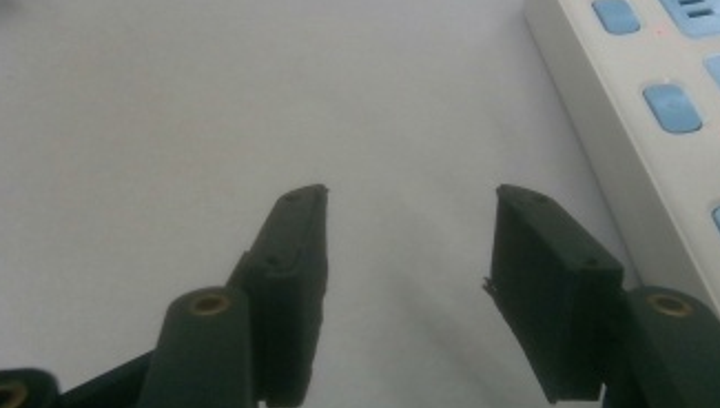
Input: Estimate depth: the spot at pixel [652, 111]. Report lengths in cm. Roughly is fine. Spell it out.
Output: fourteen centimetres
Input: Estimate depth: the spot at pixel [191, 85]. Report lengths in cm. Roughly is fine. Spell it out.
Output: twenty centimetres
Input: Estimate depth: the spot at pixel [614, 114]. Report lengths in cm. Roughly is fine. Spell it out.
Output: fourteen centimetres
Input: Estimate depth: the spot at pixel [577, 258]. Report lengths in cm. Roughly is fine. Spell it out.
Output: seven centimetres
